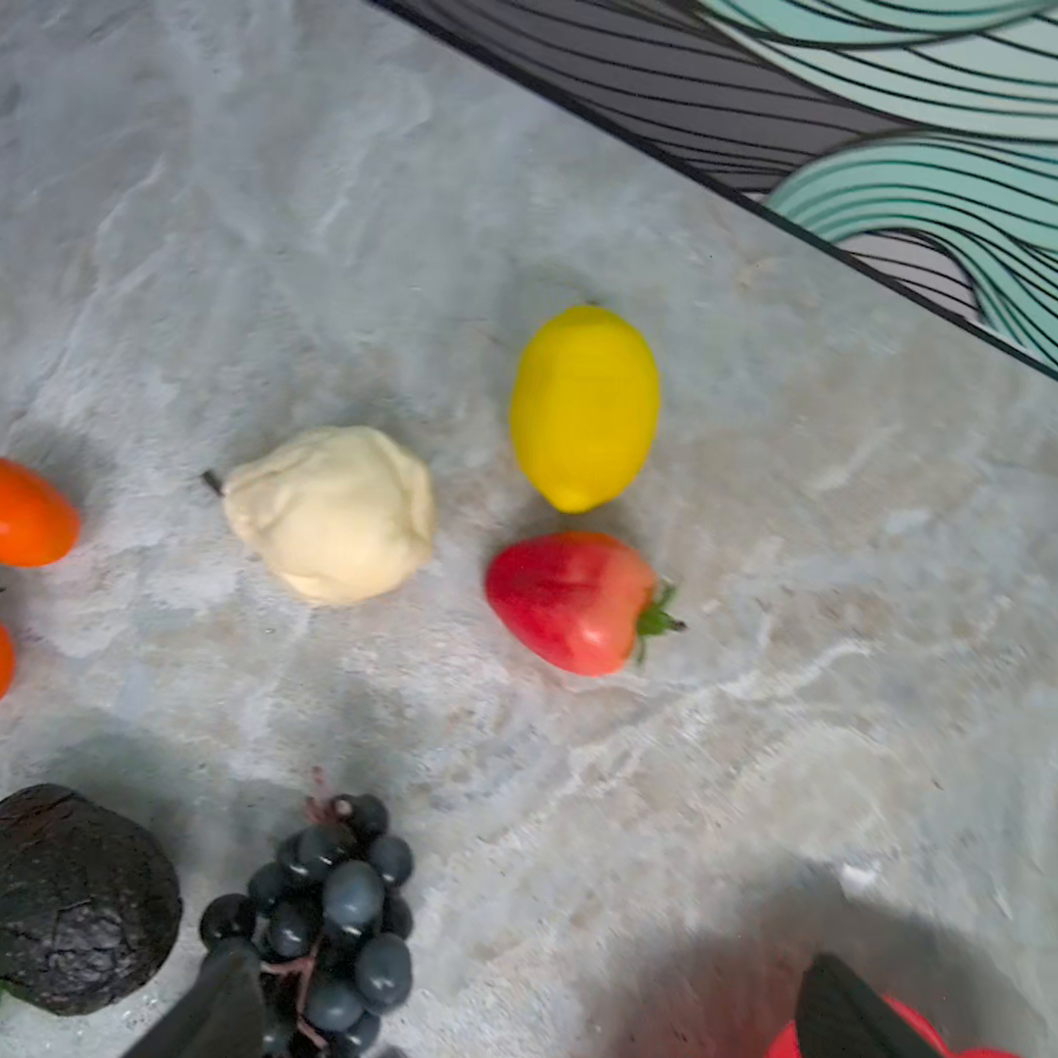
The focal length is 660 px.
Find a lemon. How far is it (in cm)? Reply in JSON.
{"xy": [584, 406], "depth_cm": 27.7}
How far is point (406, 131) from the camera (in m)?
0.345
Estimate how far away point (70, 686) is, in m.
0.271
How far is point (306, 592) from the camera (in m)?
0.260
